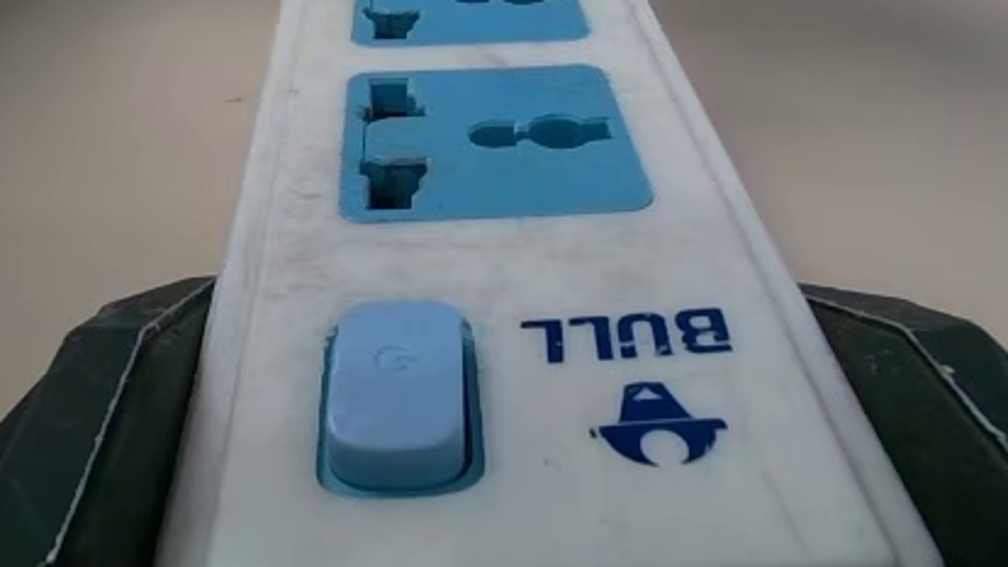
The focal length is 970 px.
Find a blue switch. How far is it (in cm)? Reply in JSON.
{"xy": [393, 395], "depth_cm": 6.9}
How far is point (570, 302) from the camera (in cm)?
8.1
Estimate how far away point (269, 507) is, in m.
0.07
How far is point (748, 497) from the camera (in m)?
0.07
